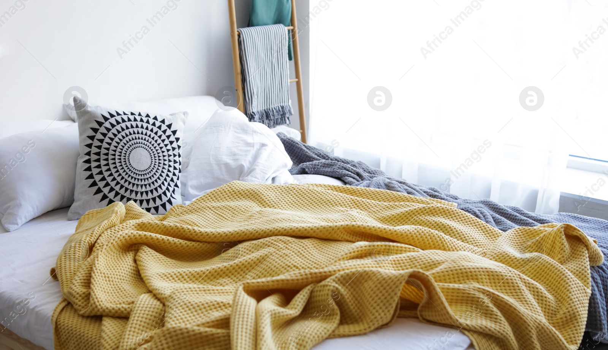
The estimated distance from the white pillow at (165, 108) to the striped blanket on ladder at (265, 74) is 0.72 m.
For the patterned throw pillow at (127, 159), the width is 0.36 m.
